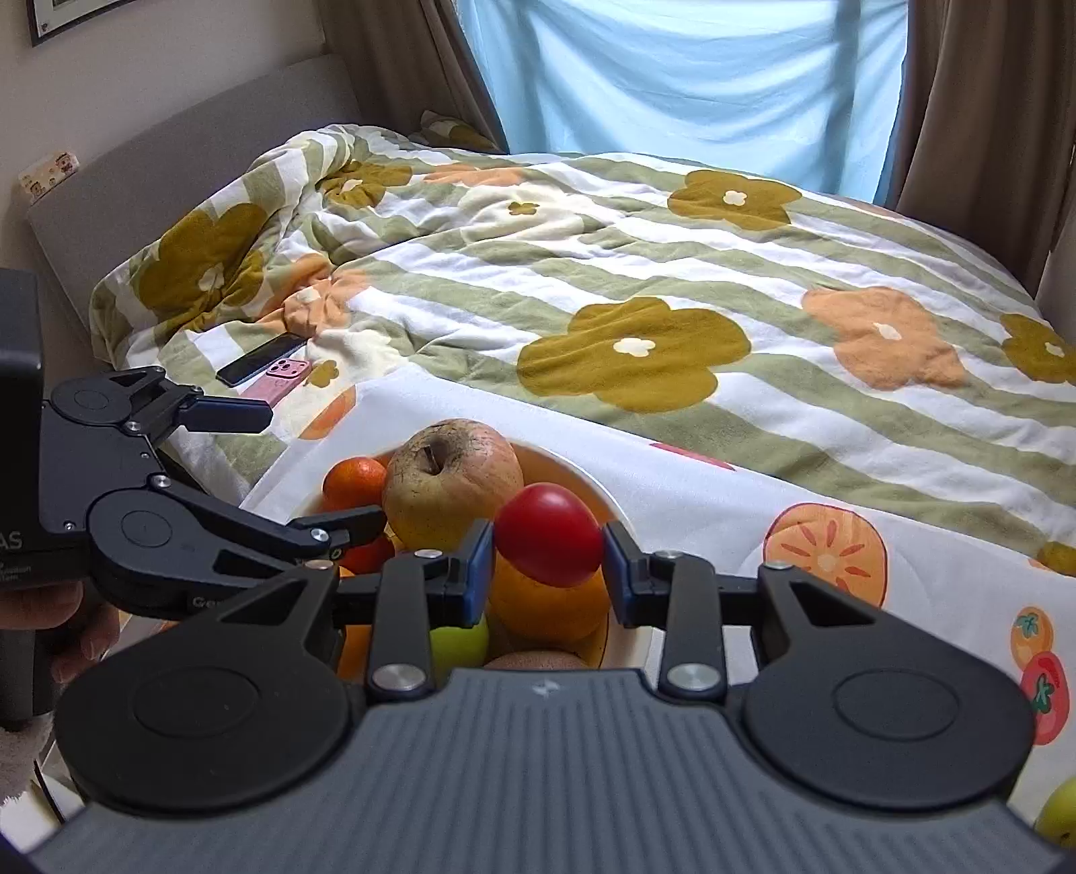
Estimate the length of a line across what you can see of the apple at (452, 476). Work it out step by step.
True span: about 7.0 cm
Edges: (390, 527), (503, 437)
Apparent span = sqrt((503 - 390)^2 + (527 - 437)^2) = 144 px
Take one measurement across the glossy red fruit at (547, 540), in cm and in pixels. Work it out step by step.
True span: about 2.6 cm
Edges: (518, 569), (584, 504)
Apparent span = sqrt((584 - 518)^2 + (569 - 504)^2) = 93 px
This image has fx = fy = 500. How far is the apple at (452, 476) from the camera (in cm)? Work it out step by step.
Distance = focal length * true span / apparent span = 500 * 7.0 / 144 = 24.3 cm
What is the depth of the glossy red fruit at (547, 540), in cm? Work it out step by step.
Distance = focal length * true span / apparent span = 500 * 2.6 / 93 = 14.0 cm
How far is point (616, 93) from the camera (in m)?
1.237
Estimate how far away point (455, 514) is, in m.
0.218
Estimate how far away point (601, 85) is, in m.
1.233
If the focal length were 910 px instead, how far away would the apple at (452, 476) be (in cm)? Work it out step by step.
Distance = focal length * true span / apparent span = 910 * 7.0 / 144 = 44.2 cm
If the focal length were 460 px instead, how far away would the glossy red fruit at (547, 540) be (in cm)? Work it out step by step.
Distance = focal length * true span / apparent span = 460 * 2.6 / 93 = 12.9 cm
